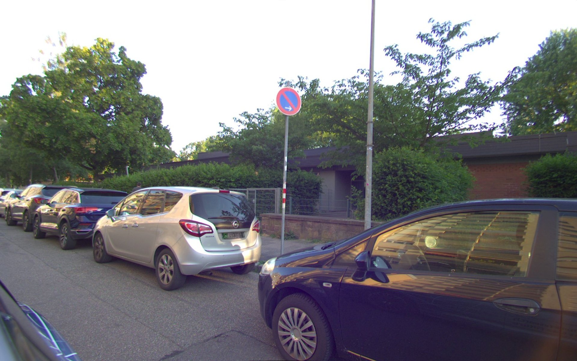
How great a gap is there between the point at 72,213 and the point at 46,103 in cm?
1726

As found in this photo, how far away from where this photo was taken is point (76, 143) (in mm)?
20393

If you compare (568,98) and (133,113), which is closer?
(133,113)

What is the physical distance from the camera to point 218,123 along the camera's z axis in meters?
16.0

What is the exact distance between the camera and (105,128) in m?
21.2

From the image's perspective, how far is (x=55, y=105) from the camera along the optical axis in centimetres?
2009

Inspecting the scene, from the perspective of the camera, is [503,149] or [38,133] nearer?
[503,149]

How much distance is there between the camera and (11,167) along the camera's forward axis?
3759 centimetres

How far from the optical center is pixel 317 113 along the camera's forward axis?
10932mm

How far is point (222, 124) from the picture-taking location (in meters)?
16.1

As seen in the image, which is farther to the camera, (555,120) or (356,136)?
(555,120)

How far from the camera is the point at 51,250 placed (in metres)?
7.36

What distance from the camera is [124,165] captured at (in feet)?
77.1

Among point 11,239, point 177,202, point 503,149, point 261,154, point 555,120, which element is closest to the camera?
point 177,202

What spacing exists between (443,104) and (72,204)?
35.6 feet

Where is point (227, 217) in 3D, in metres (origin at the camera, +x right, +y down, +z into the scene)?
(-0.89, 0.58, 4.74)

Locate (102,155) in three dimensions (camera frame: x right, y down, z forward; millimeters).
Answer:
(-12660, -1658, 20961)

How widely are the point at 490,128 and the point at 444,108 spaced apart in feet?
5.47

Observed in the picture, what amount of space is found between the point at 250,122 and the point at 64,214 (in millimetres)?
10420

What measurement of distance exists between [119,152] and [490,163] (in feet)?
75.7

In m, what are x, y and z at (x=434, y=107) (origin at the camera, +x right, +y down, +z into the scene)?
(4.57, -2.11, 9.10)

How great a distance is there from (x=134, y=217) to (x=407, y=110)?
27.2 feet

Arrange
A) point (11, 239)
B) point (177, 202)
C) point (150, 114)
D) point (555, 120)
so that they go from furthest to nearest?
point (555, 120) > point (150, 114) > point (11, 239) > point (177, 202)
